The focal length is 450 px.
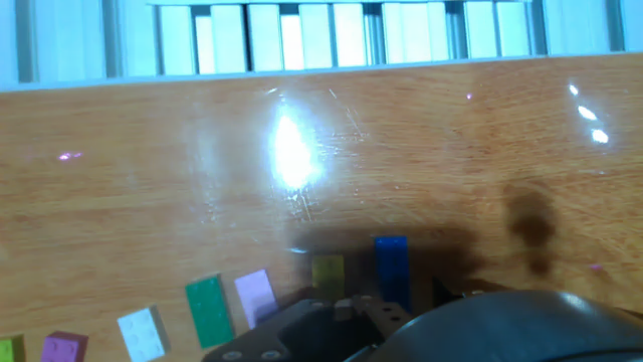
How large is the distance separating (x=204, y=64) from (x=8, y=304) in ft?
0.519

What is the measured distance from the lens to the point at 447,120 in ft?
0.813

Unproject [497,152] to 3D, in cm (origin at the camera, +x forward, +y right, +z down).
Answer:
(24.8, 9.3, -1.7)

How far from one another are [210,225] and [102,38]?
0.378 ft

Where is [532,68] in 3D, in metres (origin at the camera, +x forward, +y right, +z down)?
(0.252, 0.113, -0.063)

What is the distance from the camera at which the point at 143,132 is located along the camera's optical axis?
9.42 inches

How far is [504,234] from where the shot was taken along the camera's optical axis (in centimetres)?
24.5

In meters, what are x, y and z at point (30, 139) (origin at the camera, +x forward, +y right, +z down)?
(0.236, -0.154, -0.023)

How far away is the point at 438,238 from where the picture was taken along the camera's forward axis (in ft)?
0.799

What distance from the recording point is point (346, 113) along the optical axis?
24.5cm

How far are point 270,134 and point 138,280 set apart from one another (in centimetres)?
10.2

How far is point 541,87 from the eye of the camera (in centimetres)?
25.1

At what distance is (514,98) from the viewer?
0.250 m

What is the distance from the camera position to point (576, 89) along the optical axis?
252mm

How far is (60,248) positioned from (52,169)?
4.1 centimetres

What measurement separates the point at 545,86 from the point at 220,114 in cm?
17.8

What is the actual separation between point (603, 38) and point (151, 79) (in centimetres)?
25.2

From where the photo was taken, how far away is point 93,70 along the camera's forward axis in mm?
241
